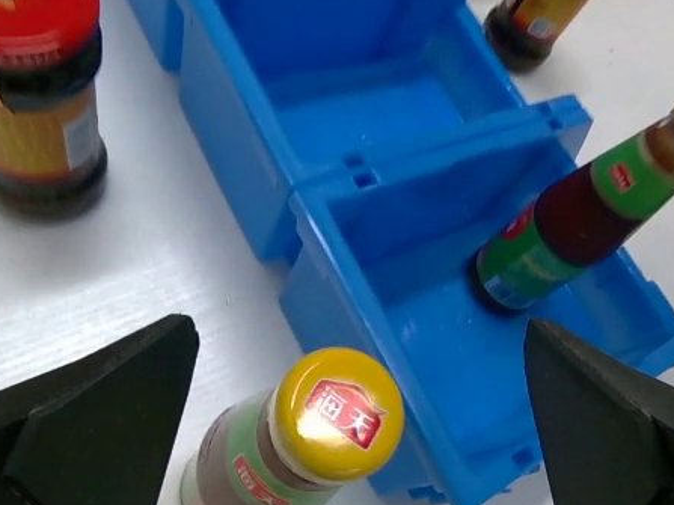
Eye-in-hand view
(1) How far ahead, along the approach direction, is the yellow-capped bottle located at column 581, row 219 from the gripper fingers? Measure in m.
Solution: 0.136 meters
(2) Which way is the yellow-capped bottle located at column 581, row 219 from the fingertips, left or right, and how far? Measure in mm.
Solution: 113 millimeters to the right
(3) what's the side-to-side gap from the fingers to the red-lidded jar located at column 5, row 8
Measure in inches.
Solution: 5.4 inches to the left
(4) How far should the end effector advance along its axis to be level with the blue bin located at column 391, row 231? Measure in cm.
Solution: 15.5 centimeters
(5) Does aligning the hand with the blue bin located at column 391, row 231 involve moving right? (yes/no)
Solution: Yes
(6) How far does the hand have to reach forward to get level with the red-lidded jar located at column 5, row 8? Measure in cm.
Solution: 13.2 centimeters
